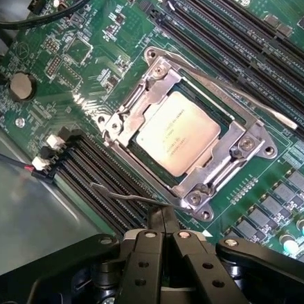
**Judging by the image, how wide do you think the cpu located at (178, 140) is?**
1.7 inches

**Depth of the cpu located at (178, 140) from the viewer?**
6.6 inches

